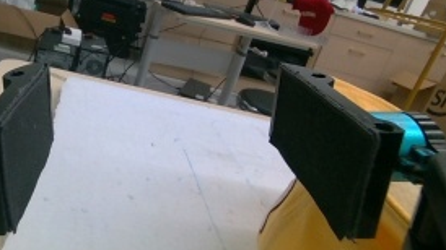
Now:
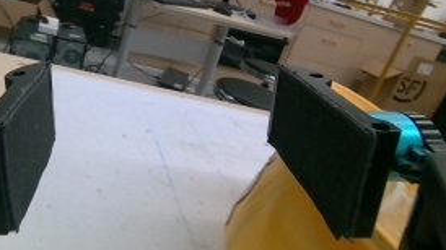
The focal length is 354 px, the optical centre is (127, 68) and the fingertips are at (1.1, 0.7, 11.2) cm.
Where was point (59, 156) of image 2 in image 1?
[90, 163]
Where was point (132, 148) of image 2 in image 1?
[161, 156]
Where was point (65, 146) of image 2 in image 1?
[96, 153]
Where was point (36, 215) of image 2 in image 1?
[70, 219]
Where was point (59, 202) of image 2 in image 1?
[92, 207]
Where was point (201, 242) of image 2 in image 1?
out of view
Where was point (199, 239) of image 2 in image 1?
[231, 247]
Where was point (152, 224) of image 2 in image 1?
[183, 231]
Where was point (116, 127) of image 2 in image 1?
[144, 136]
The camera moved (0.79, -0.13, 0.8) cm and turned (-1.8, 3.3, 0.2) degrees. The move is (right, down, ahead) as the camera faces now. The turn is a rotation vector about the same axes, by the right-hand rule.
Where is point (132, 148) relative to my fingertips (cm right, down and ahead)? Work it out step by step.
Same point in image 1: (161, 156)
Lens distortion: small
Without the rotation = (161, 156) rotated by (1.8, -3.3, -0.2) degrees = (141, 144)
Shift in x = 141 - 132 = 9 px, too small to triangulate
Depth: about 31.4 cm
Right of the camera = (x - centre x) * depth / focal length = (132 - 127) * 31.4 / 354 = 0.4 cm
Down from the camera = (y - centre y) * depth / focal length = (148 - 68) * 31.4 / 354 = 7.1 cm
From the fingertips = (right, down, depth) - fingertips = (0.4, 7.1, 31.4) - (1.1, 0.7, 11.2) = (-0.7, 6.4, 20.2) cm
If I closed now, would that point be between the fingertips? no
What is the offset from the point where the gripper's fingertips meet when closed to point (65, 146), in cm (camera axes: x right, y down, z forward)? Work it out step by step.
Same point in image 1: (96, 153)
Lens distortion: small
Without the rotation = (96, 153) rotated by (1.8, -3.3, -0.2) degrees = (76, 142)
Shift in x = 76 - 65 = 11 px
Pixels from centre = 76 - 127 = -51 px
Depth = (focal length * move right - pixels from centre * move ahead) / shift = (354 * 0.79 - (-51) * 0.8) / 11 = (279.66 - (-40.8)) / 11 = 320.46 / 11 = 29.1 cm
Right of the camera = (x - centre x) * depth / focal length = (65 - 127) * 29.1 / 354 = -5.1 cm
Down from the camera = (y - centre y) * depth / focal length = (146 - 68) * 29.1 / 354 = 6.4 cm
From the fingertips = (right, down, depth) - fingertips = (-5.1, 6.4, 29.1) - (1.1, 0.7, 11.2) = (-6.2, 5.7, 17.9) cm
If I closed now, would that point be between the fingertips? no
